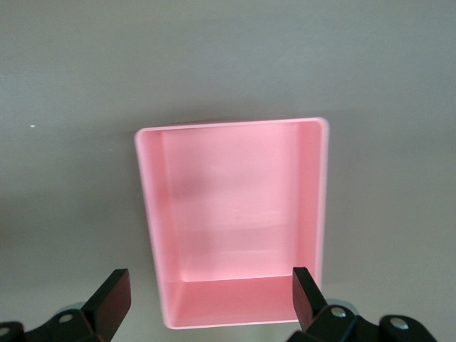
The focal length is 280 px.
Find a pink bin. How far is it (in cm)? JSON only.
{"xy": [233, 190], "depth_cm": 47.5}
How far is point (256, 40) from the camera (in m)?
0.400
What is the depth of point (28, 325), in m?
0.554
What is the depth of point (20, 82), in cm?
41.2
